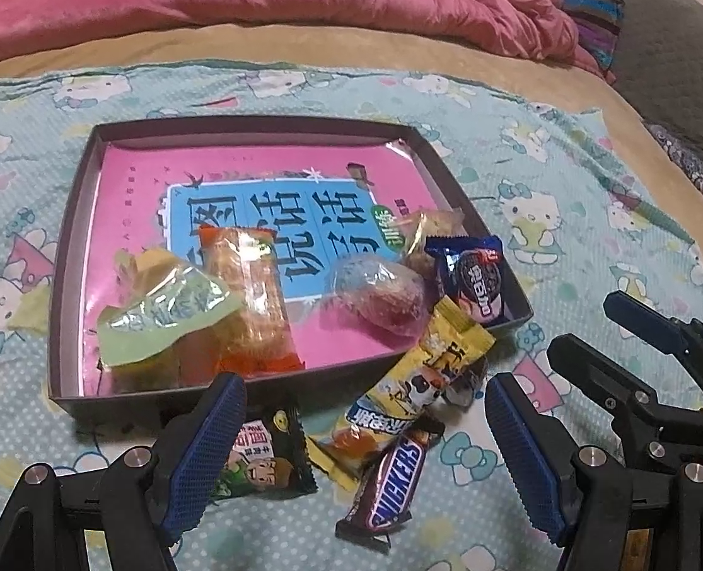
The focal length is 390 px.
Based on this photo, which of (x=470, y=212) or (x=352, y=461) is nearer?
(x=352, y=461)

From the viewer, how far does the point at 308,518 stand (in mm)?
177

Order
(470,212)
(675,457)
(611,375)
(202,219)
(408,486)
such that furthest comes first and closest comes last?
(470,212) > (202,219) > (408,486) > (611,375) > (675,457)

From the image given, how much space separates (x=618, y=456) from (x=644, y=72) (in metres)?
1.58

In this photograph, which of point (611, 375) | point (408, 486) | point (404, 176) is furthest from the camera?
point (404, 176)

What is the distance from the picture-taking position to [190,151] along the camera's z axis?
11.77 inches

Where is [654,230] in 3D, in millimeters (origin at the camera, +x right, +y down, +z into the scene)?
(452, -80, 448)

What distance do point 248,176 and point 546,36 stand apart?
1.04m

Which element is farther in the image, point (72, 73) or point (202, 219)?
point (72, 73)

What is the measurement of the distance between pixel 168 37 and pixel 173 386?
0.48 meters

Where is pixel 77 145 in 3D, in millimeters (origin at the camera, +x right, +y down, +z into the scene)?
(-248, -122, 269)

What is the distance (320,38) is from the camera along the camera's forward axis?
51.7 centimetres

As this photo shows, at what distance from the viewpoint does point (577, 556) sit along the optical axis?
49 mm

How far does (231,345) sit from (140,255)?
7.3 centimetres

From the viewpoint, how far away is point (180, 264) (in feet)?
0.68

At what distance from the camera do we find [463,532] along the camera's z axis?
19.0 cm

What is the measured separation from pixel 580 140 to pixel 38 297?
0.71 metres

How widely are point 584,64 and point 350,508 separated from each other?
161.8 centimetres

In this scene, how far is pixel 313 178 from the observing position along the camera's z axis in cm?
32.1

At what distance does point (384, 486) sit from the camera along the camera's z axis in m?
0.19

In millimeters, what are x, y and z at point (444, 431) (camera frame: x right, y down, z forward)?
(58, 93, 229)

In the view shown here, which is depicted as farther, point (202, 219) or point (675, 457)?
point (202, 219)

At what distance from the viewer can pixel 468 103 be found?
50.3 centimetres
